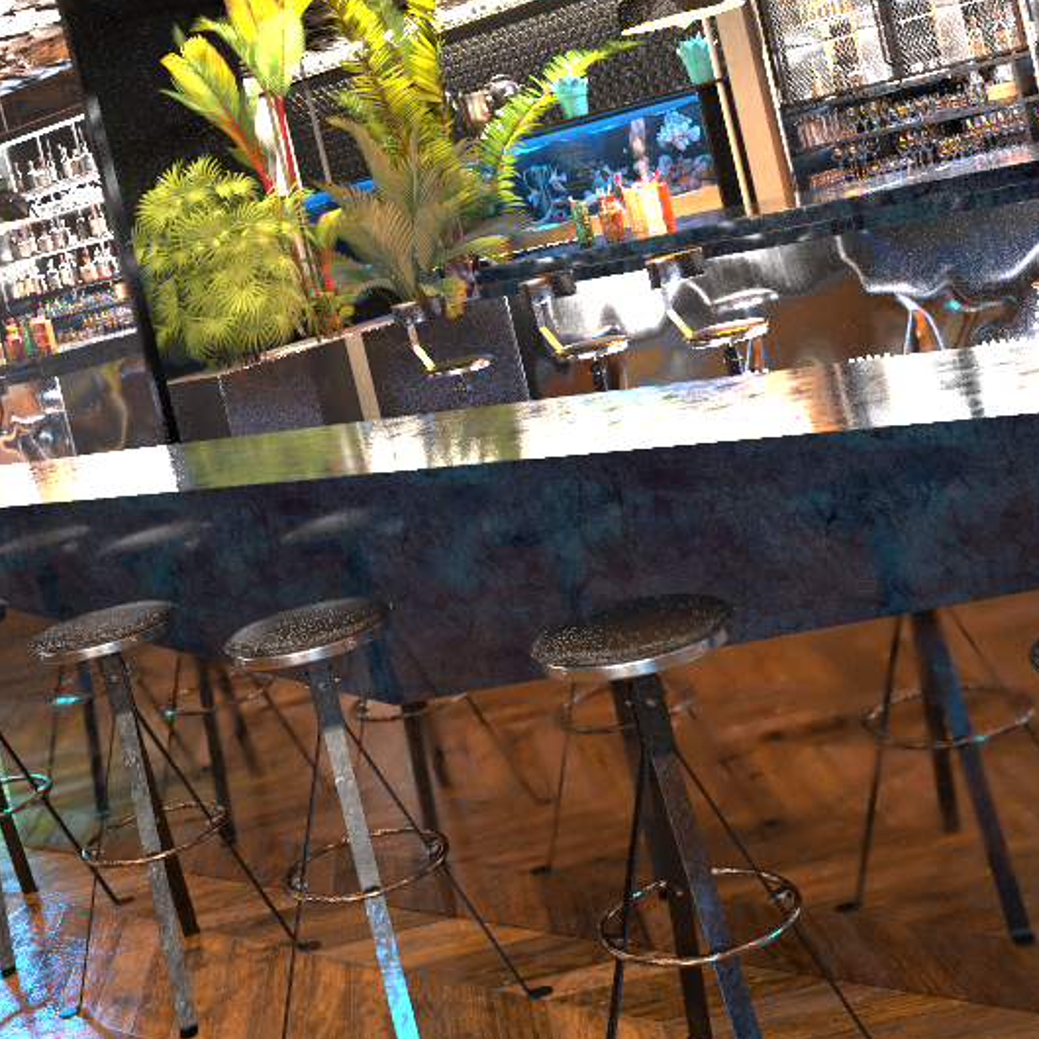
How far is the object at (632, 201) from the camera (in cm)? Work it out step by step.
Opposite edges: (621, 174), (631, 232)
Actual size ≈ 27.8 cm
Apparent size = √((631 - 621)² + (232 - 174)²) = 59 px
Focal length ≈ 1740 px
Distance from the camera = focal length · actual size / apparent size = 1740 · 27.8 / 59 = 819.9 cm
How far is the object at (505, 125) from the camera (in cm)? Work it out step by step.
Opposite edges: (476, 134), (543, 110)
Actual size ≈ 49.7 cm
Apparent size = √((543 - 476)² + (134 - 110)²) = 71 px
Distance from the camera = focal length · actual size / apparent size = 1740 · 49.7 / 71 = 1218.0 cm
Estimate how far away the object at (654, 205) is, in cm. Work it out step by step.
Opposite edges: (648, 176), (663, 234)
Actual size ≈ 27.0 cm
Apparent size = √((663 - 648)² + (234 - 176)²) = 60 px
Distance from the camera = focal length · actual size / apparent size = 1740 · 27.0 / 60 = 783.0 cm
